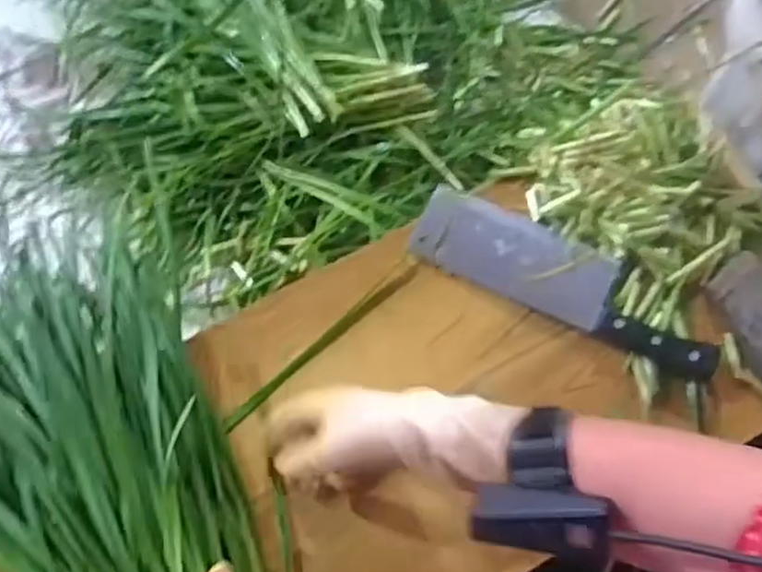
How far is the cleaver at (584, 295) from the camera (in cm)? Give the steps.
Edges: (420, 215), (718, 354)
Actual size ≈ 28.1 cm
Size in pixels = √((718 − 420)² + (354 − 215)²) = 329 px
Focal length ≈ 720 px
Depth = focal length × actual size ÷ size in pixels = 720 × 28.1 ÷ 329 = 61.5 cm
